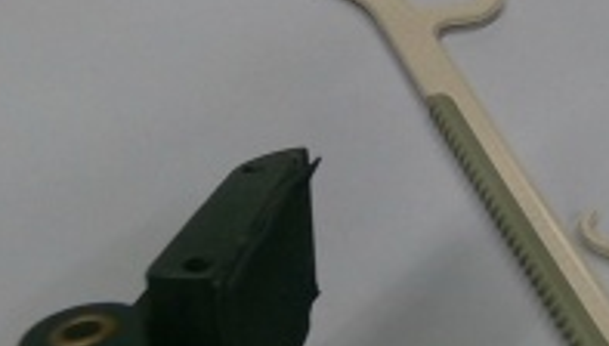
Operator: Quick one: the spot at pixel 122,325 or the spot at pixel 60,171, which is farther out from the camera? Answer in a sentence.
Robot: I'd go with the spot at pixel 60,171.
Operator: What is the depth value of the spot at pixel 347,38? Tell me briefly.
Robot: Somewhere near 0.201 m.
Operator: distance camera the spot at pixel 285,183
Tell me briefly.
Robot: About 0.091 m.
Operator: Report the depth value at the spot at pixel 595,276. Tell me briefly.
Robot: About 0.135 m from the camera.
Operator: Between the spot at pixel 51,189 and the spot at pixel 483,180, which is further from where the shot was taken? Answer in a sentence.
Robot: The spot at pixel 51,189 is more distant.
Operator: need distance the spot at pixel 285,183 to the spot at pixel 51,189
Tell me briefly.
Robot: Around 0.157 m.
